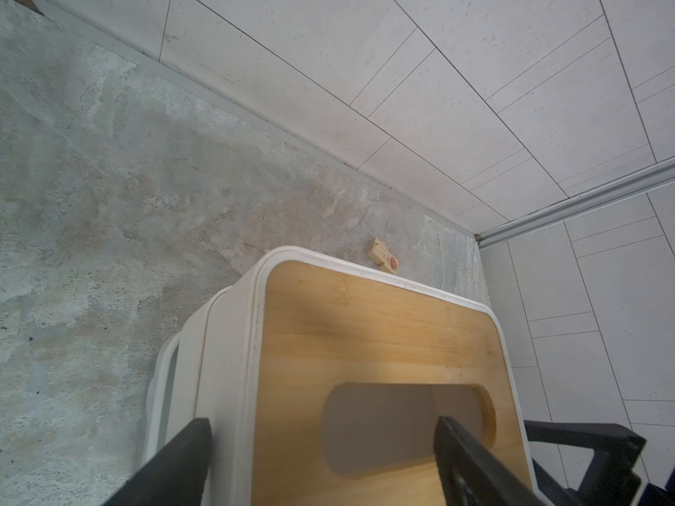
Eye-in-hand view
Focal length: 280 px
distance from camera to the surface at (9, 476) ... 16.5 cm
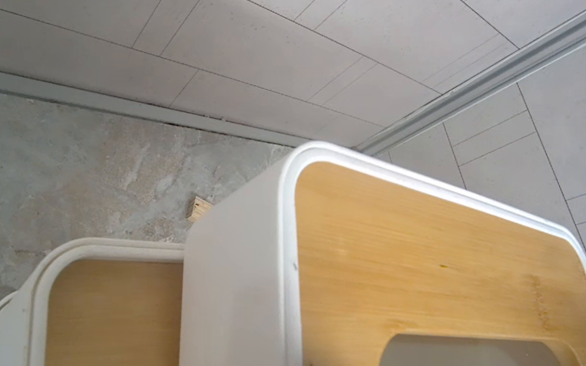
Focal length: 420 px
distance from camera to the surface at (356, 170) ... 12.6 cm
